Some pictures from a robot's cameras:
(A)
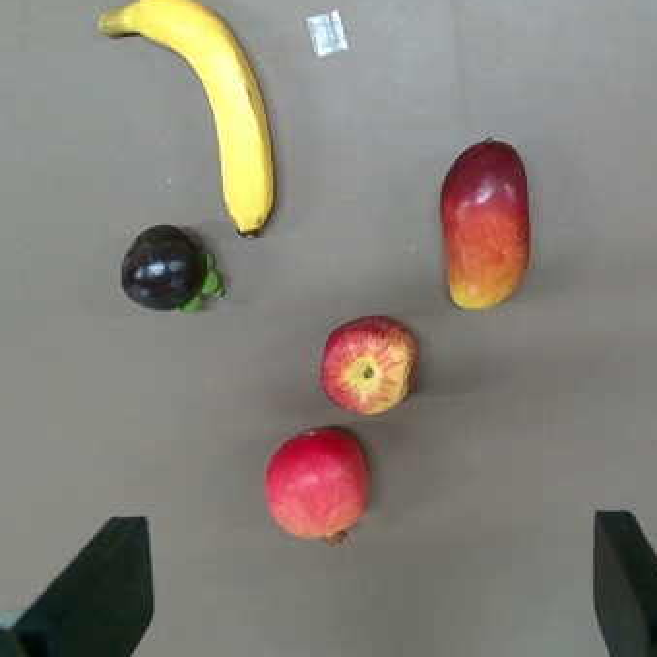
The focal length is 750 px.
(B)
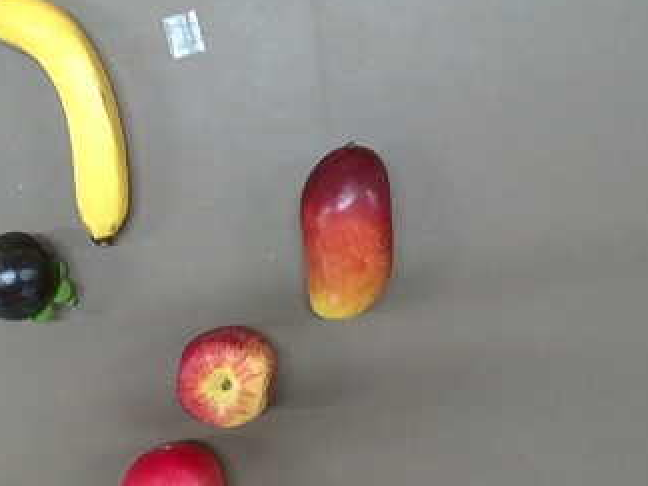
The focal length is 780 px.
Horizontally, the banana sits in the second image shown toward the left.
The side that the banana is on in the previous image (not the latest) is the left.
